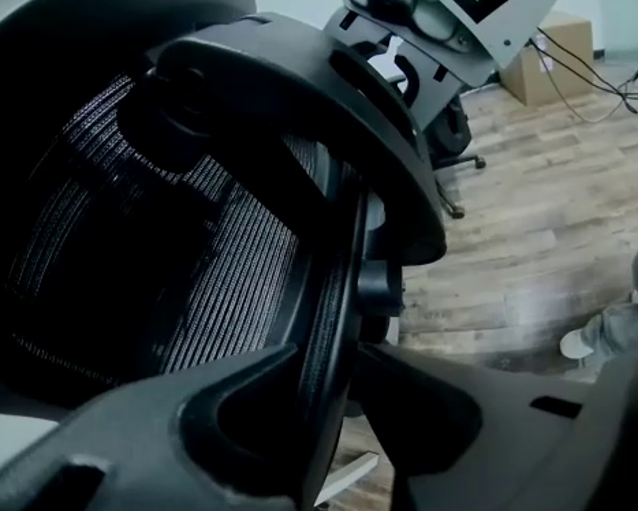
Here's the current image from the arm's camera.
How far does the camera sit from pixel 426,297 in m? 0.959 meters
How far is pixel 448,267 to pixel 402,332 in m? 0.410 meters
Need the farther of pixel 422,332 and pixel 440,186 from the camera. Pixel 440,186
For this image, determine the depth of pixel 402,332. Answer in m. 0.954 meters
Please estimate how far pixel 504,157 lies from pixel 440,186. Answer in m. 0.513 meters
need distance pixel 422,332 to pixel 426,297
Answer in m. 0.180 meters
